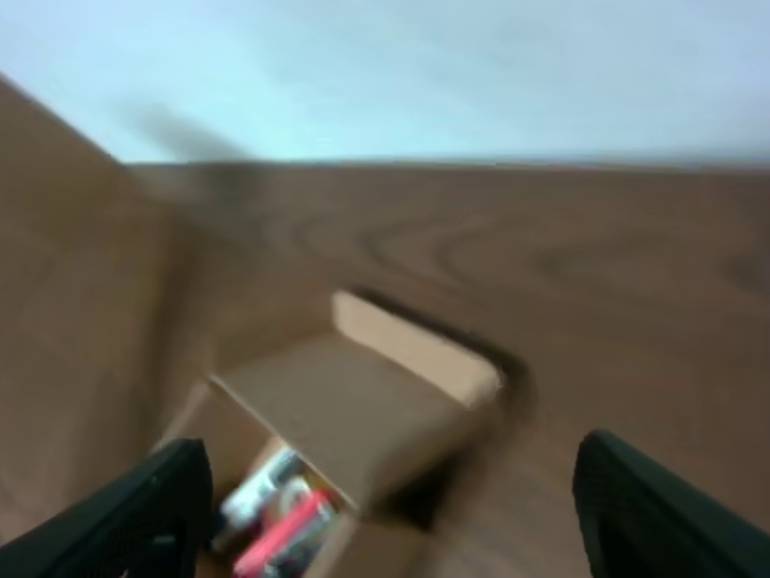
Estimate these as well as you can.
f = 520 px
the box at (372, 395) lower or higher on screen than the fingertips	higher
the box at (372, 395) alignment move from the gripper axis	left: 15 mm / down: 188 mm
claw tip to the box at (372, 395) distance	339 mm
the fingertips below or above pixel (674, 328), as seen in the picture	below
